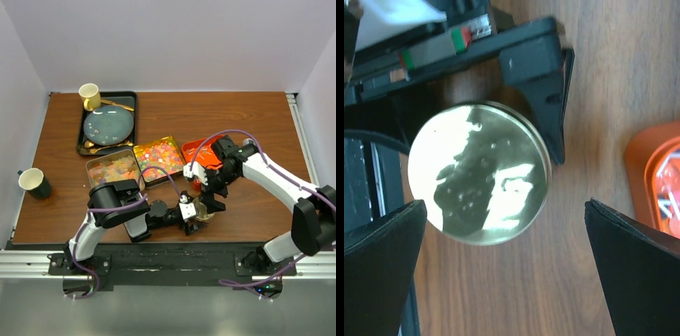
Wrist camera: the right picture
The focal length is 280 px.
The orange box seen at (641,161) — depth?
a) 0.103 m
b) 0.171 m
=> b) 0.171 m
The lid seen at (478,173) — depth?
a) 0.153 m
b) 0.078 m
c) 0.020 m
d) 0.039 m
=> a) 0.153 m
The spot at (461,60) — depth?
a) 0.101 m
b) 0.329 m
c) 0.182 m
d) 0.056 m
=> a) 0.101 m
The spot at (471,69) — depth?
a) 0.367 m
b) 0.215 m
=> b) 0.215 m
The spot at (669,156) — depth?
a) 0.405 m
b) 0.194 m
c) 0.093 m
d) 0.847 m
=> b) 0.194 m
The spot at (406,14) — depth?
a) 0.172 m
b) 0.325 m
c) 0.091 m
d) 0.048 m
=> c) 0.091 m
